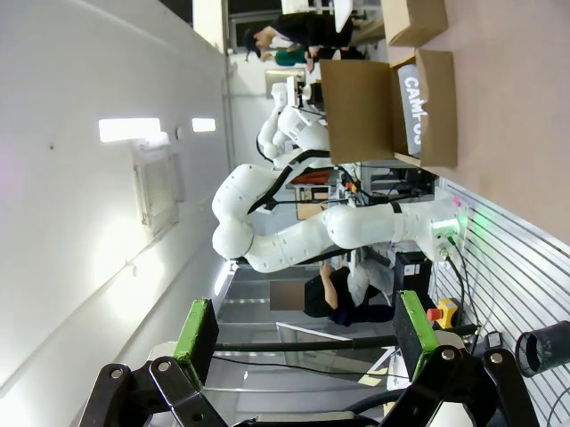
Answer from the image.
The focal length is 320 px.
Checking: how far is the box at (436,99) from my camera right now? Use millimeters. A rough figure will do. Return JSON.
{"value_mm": 563}
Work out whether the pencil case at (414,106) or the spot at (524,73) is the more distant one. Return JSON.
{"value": "pencil case at (414,106)"}
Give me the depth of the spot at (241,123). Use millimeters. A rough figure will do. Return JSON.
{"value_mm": 5514}
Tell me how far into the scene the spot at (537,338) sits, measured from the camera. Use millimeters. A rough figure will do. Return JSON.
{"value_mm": 390}
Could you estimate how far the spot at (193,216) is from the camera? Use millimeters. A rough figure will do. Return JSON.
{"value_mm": 3790}
